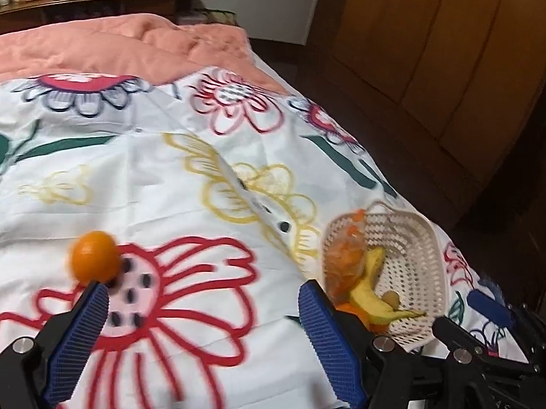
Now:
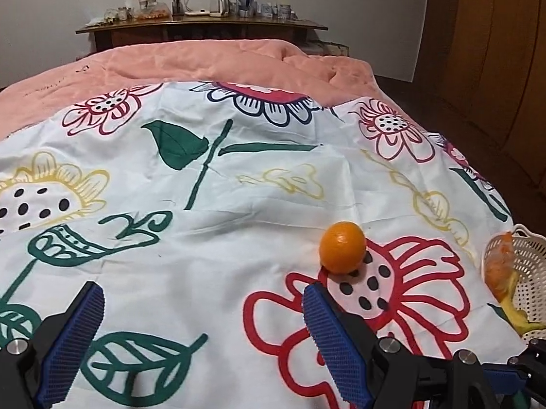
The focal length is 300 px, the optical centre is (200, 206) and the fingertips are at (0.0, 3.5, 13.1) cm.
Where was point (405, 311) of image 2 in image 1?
[161, 328]
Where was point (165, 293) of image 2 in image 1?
out of view
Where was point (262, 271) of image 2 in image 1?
[12, 291]
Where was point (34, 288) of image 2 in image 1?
out of view
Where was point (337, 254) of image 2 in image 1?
[84, 267]
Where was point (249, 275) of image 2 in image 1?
out of view
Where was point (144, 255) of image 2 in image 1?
out of view
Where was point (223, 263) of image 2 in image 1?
out of view
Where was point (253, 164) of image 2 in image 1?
[41, 170]
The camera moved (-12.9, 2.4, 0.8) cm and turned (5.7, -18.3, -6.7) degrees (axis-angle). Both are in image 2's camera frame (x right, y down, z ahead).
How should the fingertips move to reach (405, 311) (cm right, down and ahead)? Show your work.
In image 1: (161, 328)
Lens distortion: too large to triangulate
Depth by eye ≈ 17.5 cm
Right of the camera ≈ 15.3 cm
Down from the camera ≈ 7.8 cm
Offset = (right, down, depth) − fingertips = (15.3, 7.8, 17.5) − (0.0, 3.5, 13.1) = (15.3, 4.3, 4.4) cm
Between the fingers? no
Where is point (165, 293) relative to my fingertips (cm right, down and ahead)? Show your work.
In image 1: out of view, so can't triangulate
Depth by eye ≈ 17.8 cm
Right of the camera ≈ -2.2 cm
Down from the camera ≈ 5.3 cm
Offset = (right, down, depth) − fingertips = (-2.2, 5.3, 17.8) − (0.0, 3.5, 13.1) = (-2.2, 1.8, 4.7) cm
Between the fingers? no
